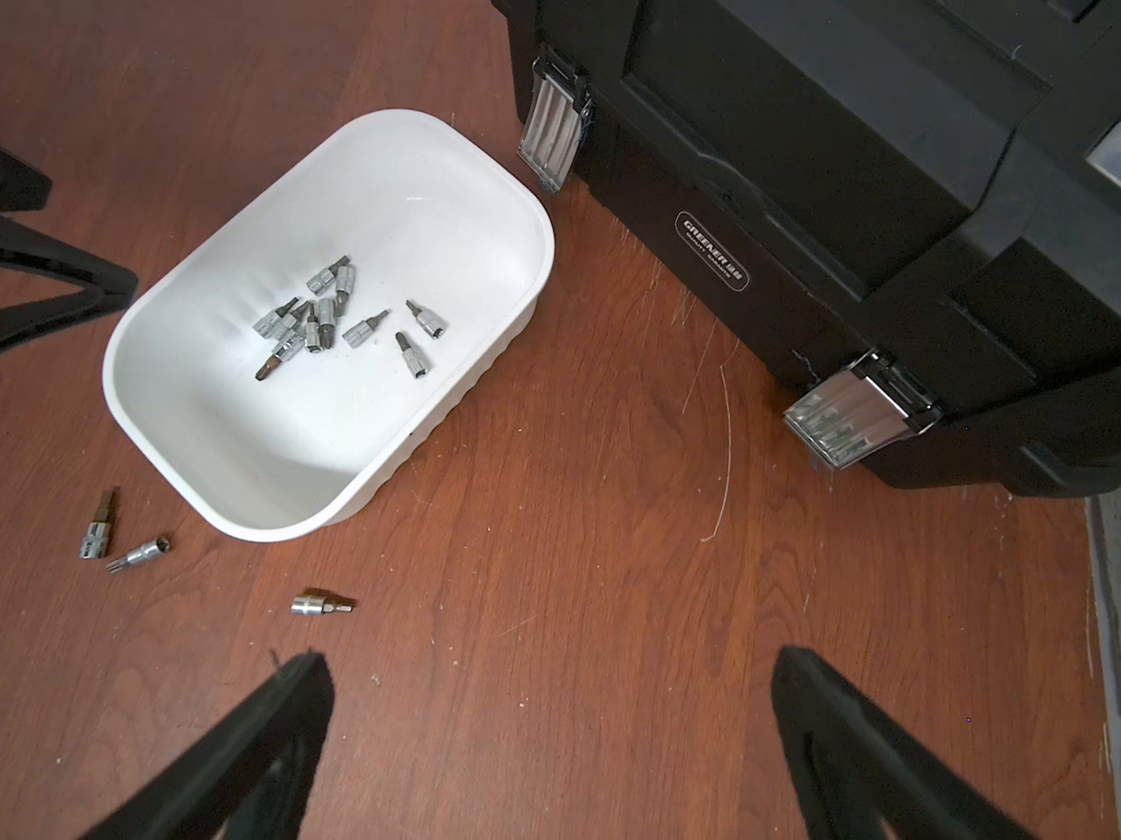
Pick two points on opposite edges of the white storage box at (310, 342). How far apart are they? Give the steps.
True size ≈ 24.7 cm
Opposite edges: (171, 482), (493, 160)
Size in pixels = √((493 - 171)² + (482 - 160)²) = 455 px
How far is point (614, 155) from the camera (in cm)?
30.5
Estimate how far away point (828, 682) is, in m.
0.08
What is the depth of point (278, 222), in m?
0.30
